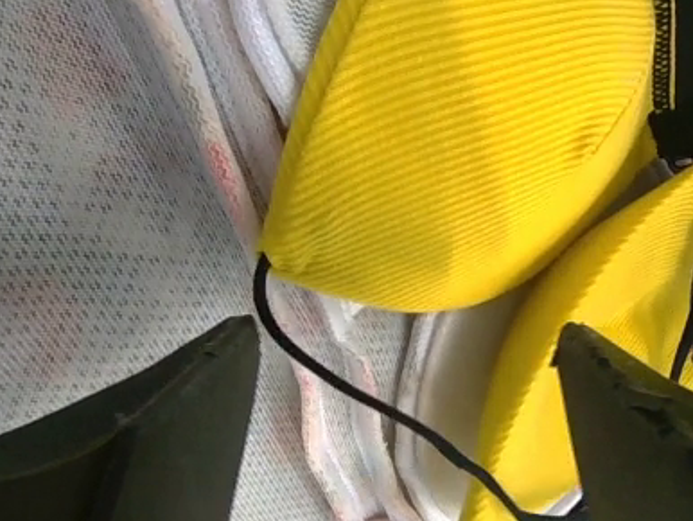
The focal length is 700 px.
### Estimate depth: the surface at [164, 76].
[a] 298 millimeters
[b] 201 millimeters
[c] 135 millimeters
c

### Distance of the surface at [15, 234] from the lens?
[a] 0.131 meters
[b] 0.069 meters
a

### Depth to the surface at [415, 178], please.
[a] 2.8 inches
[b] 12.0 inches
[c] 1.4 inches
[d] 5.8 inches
d

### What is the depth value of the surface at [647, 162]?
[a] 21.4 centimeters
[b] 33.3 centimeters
a

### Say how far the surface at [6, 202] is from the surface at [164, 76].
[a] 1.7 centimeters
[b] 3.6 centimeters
b

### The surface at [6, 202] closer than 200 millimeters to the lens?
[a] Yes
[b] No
a

